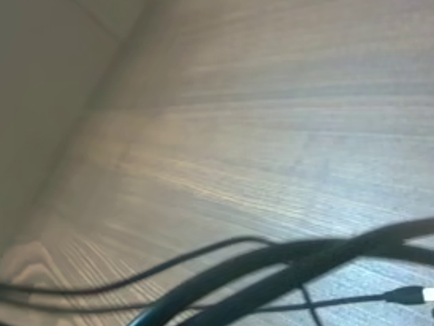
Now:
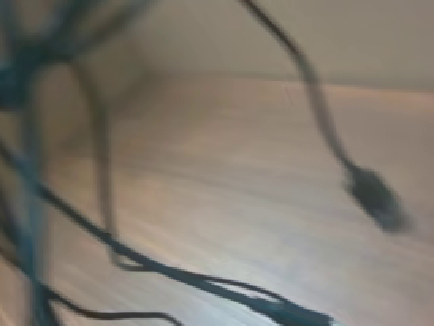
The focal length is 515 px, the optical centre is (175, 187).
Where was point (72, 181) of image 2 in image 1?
[102, 138]
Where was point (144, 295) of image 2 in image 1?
[184, 234]
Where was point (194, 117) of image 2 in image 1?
[200, 33]
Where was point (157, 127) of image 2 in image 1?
[168, 55]
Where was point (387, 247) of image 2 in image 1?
[419, 112]
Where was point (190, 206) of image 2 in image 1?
[212, 129]
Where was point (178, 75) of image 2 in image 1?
out of view
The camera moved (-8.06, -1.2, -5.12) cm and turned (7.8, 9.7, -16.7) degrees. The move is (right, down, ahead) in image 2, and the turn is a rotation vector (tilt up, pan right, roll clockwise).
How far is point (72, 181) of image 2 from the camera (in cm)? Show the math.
In image 1: (102, 138)
Lens distortion: small
With the camera's turn undone = (102, 138) rotated by (-7.8, -9.7, 16.7) degrees = (20, 175)
Parallax in x = 20 - 72 = -52 px
Pixels from centre = 20 - 175 = -155 px
Depth = (focal length * move right - pixels from centre * move ahead) / parallax = (515 * (-8.06) - (-155) * (-5.12)) / (-52) = (-4150.9 - 793.6) / (-52) = -4944.5 / (-52) = 95.1 cm
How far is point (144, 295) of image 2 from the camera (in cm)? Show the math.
In image 1: (184, 234)
Lens distortion: small
With the camera's turn undone = (184, 234) rotated by (-7.8, -9.7, 16.7) degrees = (72, 294)
Parallax in x = 72 - 144 = -72 px
Pixels from centre = 72 - 175 = -103 px
Depth = (focal length * move right - pixels from centre * move ahead) / parallax = (515 * (-8.06) - (-103) * (-5.12)) / (-72) = (-4150.9 - 527.36) / (-72) = -4678.26 / (-72) = 65.0 cm
